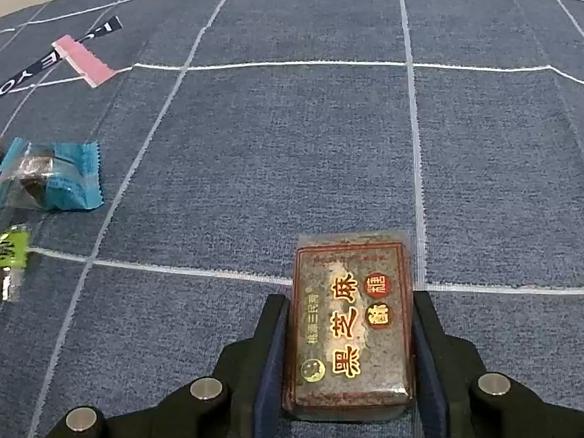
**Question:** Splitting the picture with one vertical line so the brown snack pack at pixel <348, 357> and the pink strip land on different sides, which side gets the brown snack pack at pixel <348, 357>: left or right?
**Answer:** right

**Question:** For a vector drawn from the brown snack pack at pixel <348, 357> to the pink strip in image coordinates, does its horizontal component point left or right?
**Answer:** left

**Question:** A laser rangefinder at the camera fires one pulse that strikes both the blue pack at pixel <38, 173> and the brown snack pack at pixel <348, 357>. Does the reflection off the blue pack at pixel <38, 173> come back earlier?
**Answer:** no

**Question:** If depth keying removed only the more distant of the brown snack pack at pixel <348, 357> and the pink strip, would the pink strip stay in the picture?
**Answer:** no

